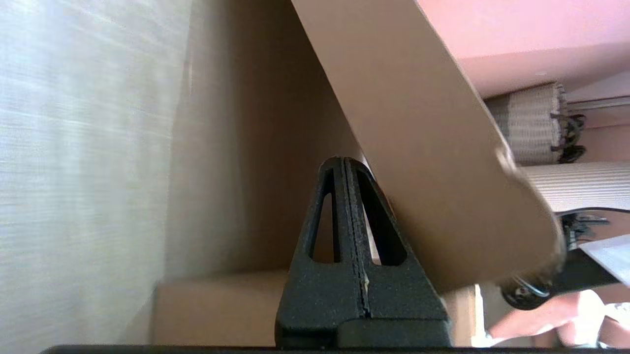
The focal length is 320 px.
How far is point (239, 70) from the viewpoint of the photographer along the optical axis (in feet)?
0.73

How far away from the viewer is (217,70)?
0.20 metres

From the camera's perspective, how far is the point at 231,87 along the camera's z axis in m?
0.21
